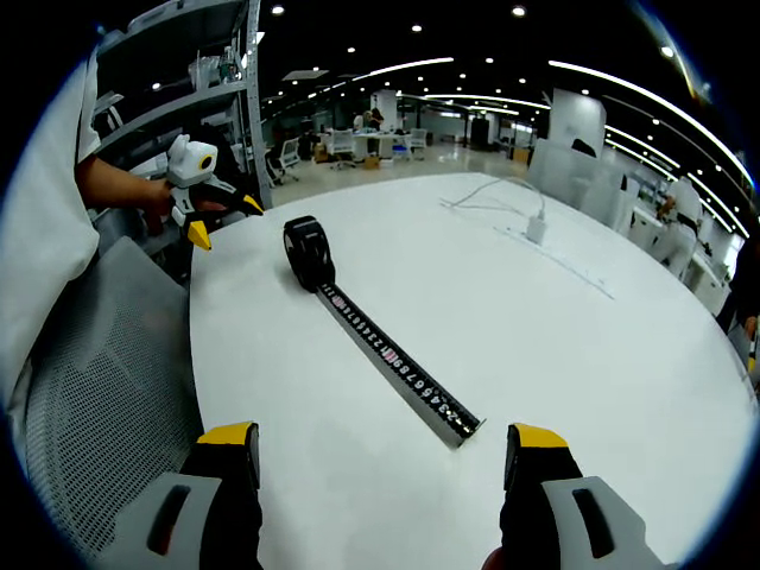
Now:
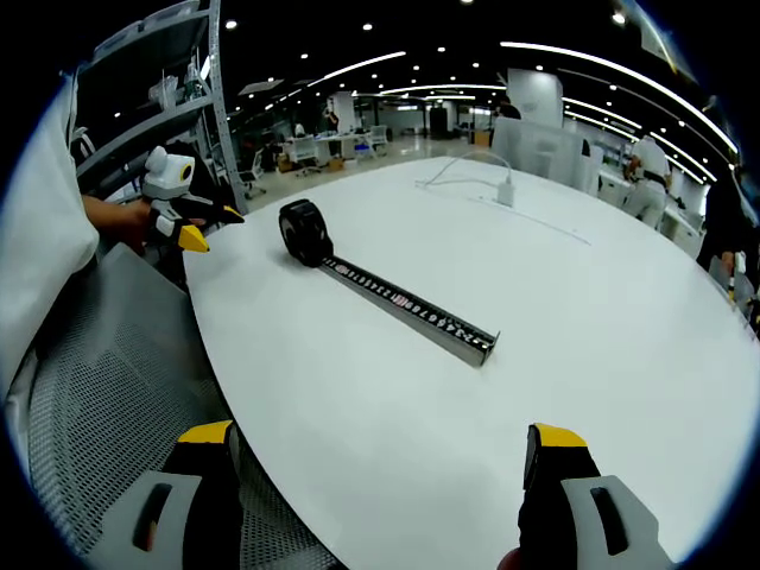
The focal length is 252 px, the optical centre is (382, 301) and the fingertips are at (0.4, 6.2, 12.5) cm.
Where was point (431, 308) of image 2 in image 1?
[420, 372]
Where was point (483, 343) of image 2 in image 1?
[464, 426]
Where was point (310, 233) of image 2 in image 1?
[310, 257]
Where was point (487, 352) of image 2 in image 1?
[466, 437]
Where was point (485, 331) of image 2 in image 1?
[470, 413]
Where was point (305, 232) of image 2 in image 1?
[305, 255]
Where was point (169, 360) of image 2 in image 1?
[158, 363]
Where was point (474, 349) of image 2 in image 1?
[453, 431]
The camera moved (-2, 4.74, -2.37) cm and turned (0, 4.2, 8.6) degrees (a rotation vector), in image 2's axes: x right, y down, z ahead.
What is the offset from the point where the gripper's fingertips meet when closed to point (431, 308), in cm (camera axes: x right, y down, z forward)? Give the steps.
Match in image 1: (420, 372)
Lens distortion: small
With the camera's turn undone = (420, 372) rotated by (0, -4.2, -8.6) degrees = (411, 366)
Disparity in y = 366 - 308 = 58 px
Pixels from centre = 366 - 301 = 65 px
Depth = (focal length * move down - pixels from centre * move ahead) / disparity = (252 * 4.74 - 65 * (-2.37)) / 58 = (1194.48 - (-154.05)) / 58 = 1348.53 / 58 = 23.3 cm
Right of the camera = (x - centre x) * depth / focal length = (431 - 382) * 23.3 / 252 = 4.5 cm
Down from the camera = (y - centre y) * depth / focal length = (308 - 301) * 23.3 / 252 = 0.6 cm
From the fingertips = (right, down, depth) - fingertips = (4.5, 0.6, 23.3) - (0.4, 6.2, 12.5) = (4.1, -5.6, 10.8) cm
Would closing now pinch that exact spot? no
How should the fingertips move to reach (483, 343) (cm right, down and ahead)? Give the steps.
Match in image 1: (464, 426)
Lens distortion: too large to triangulate
Depth ≈ 19.7 cm
Right of the camera ≈ 8.4 cm
Down from the camera ≈ 3.5 cm
From the fingertips = (right, down, depth) - fingertips = (8.4, 3.5, 19.7) - (0.4, 6.2, 12.5) = (8.0, -2.7, 7.2) cm
Would closing now pinch that exact spot? no
